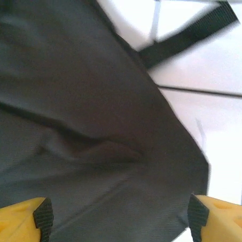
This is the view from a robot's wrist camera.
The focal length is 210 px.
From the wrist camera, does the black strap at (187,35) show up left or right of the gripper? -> right
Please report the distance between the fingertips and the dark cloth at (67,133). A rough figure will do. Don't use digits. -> one hundred eight millimetres
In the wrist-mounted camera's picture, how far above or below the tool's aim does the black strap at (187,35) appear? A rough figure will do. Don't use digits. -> sixty-four millimetres up
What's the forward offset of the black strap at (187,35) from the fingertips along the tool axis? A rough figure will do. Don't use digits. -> one hundred sixty-three millimetres
